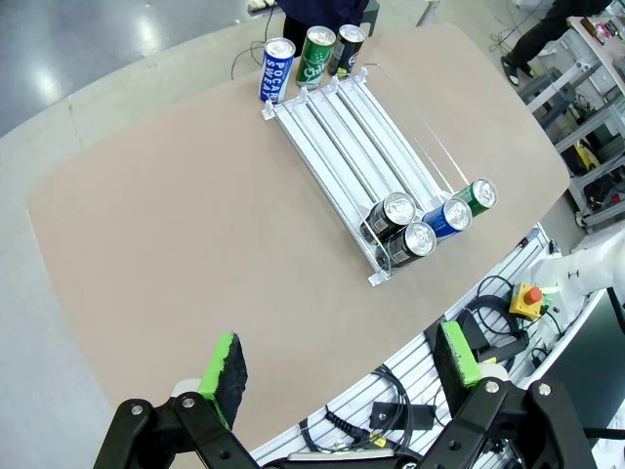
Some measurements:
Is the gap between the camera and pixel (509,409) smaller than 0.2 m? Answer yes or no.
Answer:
yes
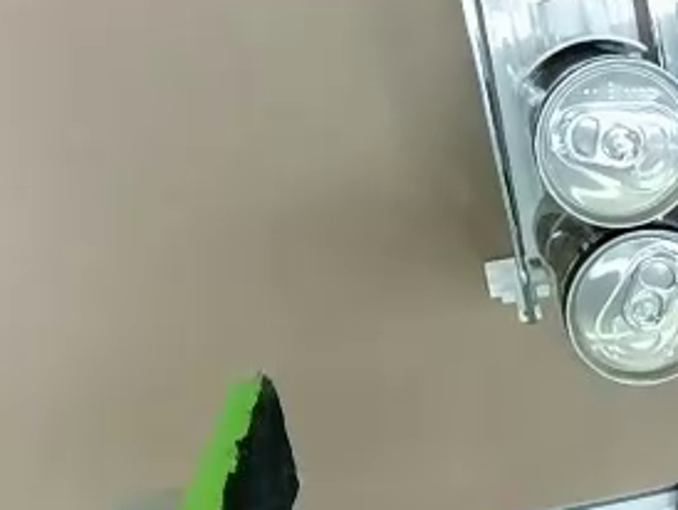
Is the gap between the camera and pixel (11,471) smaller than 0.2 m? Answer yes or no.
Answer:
no
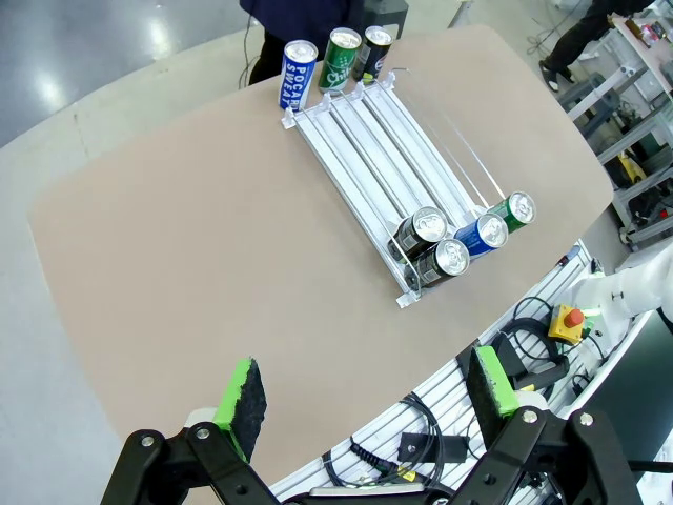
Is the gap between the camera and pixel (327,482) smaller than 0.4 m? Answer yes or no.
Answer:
no
